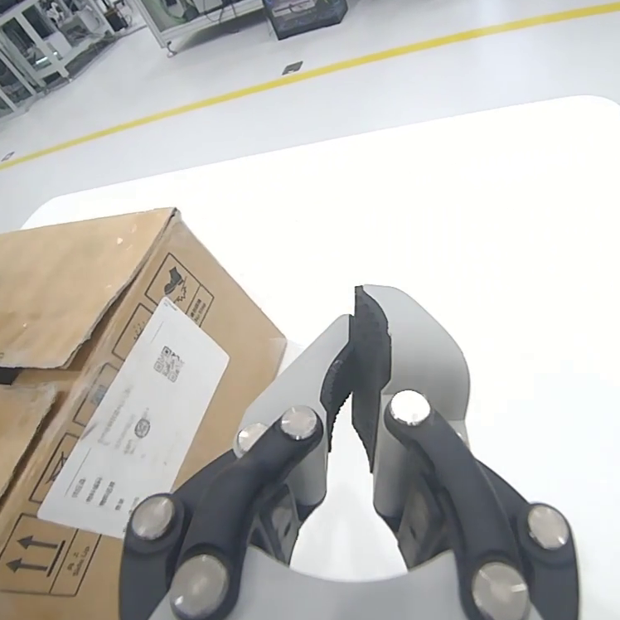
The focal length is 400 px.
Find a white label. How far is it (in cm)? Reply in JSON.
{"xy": [129, 452], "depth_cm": 21.6}
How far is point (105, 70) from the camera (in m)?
3.56
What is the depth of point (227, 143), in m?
2.00
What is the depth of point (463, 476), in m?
0.07
